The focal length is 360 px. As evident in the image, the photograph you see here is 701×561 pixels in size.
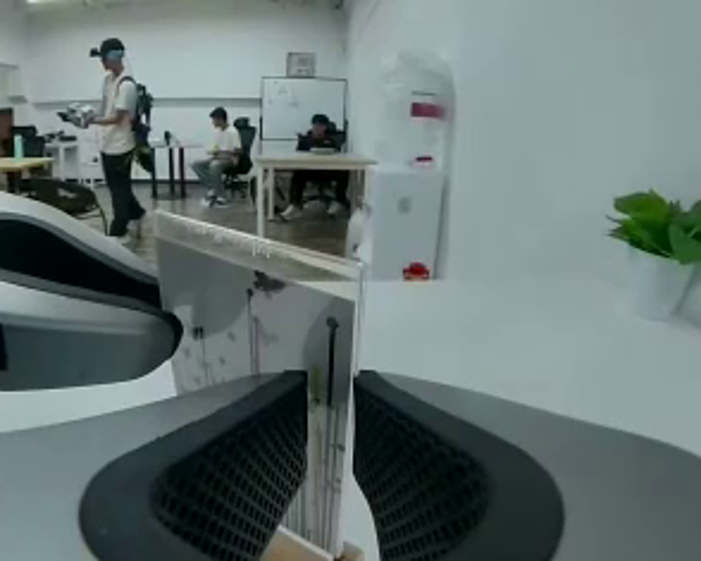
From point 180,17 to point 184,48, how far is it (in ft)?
1.391

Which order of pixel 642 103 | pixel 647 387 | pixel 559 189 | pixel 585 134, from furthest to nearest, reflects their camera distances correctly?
pixel 559 189 > pixel 585 134 > pixel 642 103 > pixel 647 387

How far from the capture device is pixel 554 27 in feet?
1.965

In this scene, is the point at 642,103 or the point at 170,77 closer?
the point at 642,103

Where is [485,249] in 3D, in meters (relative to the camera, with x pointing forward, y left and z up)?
(1.053, -0.403, 0.083)

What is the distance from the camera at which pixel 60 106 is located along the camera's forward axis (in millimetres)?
3802

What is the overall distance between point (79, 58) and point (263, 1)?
268.9 centimetres

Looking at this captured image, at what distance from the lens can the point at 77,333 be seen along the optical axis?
10.8 centimetres

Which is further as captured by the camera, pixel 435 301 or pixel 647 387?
pixel 435 301

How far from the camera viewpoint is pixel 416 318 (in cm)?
46.4

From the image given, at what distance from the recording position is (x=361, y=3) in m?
2.628

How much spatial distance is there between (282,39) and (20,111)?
4.100 metres

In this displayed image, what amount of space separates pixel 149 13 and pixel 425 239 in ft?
15.553

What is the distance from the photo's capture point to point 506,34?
781 millimetres

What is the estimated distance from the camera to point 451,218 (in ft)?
4.200

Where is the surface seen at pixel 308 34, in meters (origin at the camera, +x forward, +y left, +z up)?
(3.687, 0.512, 2.933)

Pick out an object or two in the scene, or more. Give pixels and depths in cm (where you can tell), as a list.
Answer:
- card [263, 309]
- small green plant [673, 227]: 35.3 cm

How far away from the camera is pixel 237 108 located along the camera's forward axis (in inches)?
157.81
